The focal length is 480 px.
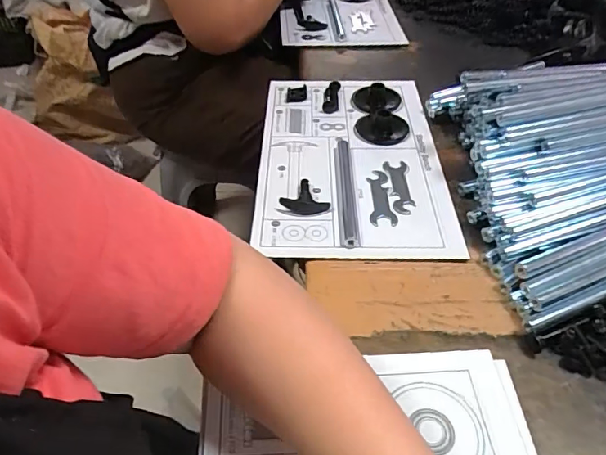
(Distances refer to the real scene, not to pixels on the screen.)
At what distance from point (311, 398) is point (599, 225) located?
368 millimetres

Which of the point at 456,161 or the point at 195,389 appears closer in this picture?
the point at 456,161

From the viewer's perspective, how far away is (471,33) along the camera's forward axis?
0.87 m

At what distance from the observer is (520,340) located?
0.43 metres

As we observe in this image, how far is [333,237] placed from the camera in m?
0.51

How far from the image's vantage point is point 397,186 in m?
0.57

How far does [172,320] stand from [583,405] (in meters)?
0.34

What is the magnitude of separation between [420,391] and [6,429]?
0.28 m

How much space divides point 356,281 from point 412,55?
0.54m

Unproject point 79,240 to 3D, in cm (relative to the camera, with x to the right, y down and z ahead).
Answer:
(-9.9, 0.6, 21.1)

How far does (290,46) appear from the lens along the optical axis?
874 millimetres

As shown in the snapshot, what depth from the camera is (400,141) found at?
63.4cm

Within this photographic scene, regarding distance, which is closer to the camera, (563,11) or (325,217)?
(325,217)

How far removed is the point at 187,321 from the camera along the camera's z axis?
27.1cm

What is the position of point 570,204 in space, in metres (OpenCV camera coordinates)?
(0.269, -0.024, 0.484)

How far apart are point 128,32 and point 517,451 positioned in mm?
892

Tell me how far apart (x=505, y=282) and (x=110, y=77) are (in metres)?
0.87

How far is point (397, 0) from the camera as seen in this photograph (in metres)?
1.00

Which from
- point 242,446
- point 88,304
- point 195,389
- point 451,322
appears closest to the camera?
point 88,304

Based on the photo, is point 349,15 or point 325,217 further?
point 349,15

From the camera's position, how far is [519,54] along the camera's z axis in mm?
819

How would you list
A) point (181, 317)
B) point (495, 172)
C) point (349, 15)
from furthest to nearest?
point (349, 15) > point (495, 172) > point (181, 317)

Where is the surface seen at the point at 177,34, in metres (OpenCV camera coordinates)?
(-0.225, -0.346, 0.857)
